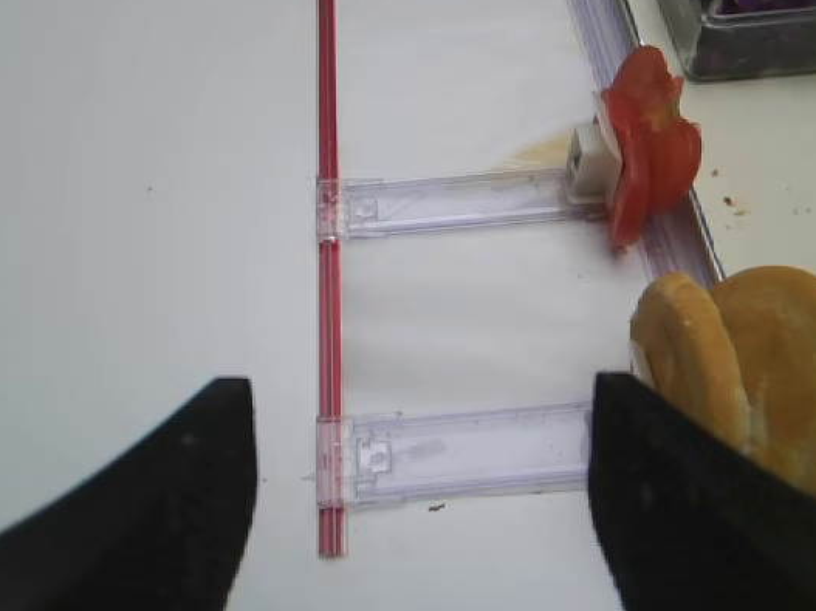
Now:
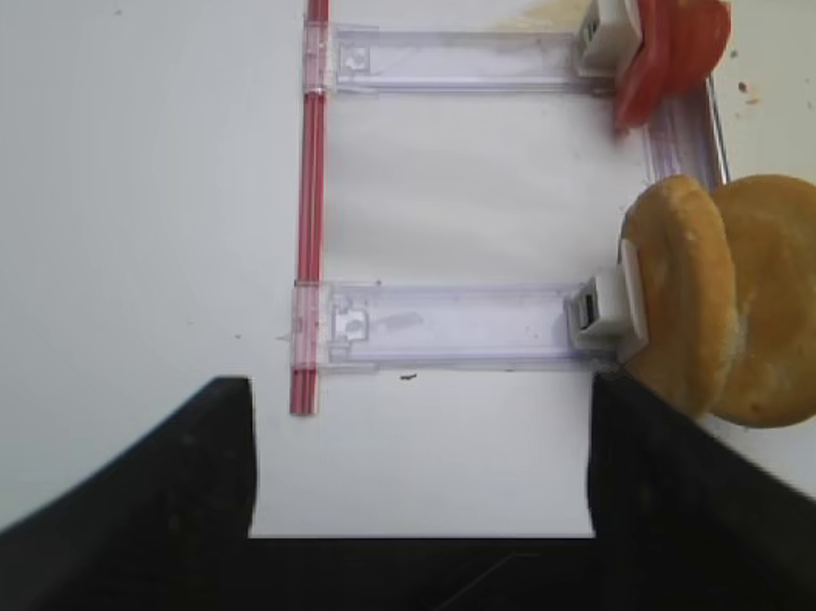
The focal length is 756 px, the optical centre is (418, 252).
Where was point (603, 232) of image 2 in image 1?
[613, 343]
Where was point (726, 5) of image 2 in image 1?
[695, 125]
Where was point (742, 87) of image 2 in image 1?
[727, 201]
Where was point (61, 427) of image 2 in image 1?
hidden
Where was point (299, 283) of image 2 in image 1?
[321, 420]
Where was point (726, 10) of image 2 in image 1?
[696, 129]
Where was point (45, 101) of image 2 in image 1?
[82, 273]
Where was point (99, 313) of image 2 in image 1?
hidden
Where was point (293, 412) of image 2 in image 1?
[322, 553]
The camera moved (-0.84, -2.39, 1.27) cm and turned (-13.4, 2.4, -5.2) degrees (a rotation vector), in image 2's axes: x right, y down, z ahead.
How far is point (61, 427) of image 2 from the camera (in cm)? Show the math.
Same point in image 1: hidden, so can't triangulate
Depth ~ 31.2 cm
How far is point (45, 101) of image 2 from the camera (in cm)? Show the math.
Same point in image 1: (82, 273)
Lens distortion: small
Corrected for the turn = (82, 273) rotated by (13.4, -2.4, 5.2) degrees = (41, 59)
Parallax in y = 59 - 101 = -42 px
Pixels from centre = 59 - 252 = -193 px
Depth = (focal length * move down - pixels from centre * move ahead) / parallax = (756 * (-2.39) - (-193) * 1.27) / (-42) = (-1806.84 - (-245.11)) / (-42) = -1561.73 / (-42) = 37.2 cm
